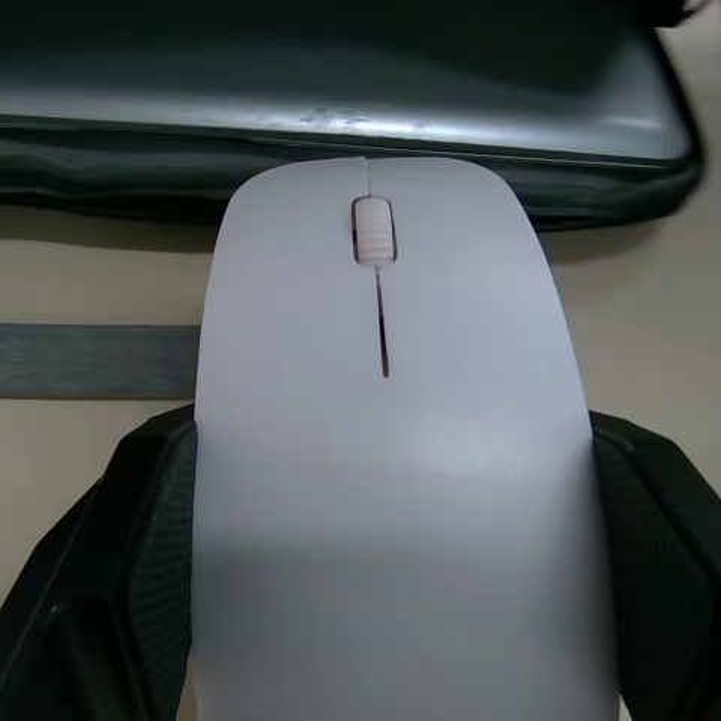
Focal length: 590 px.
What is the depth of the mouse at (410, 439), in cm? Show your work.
Real size ≈ 5.4 cm
Edges: (199, 439), (591, 439)
Size in pixels = 591 - 199 = 392 px
Distance from the camera = focal length * real size / size in pixels = 590 * 5.4 / 392 = 8.1 cm
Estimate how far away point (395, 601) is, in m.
0.074
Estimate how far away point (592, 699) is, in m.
0.072
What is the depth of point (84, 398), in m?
0.137
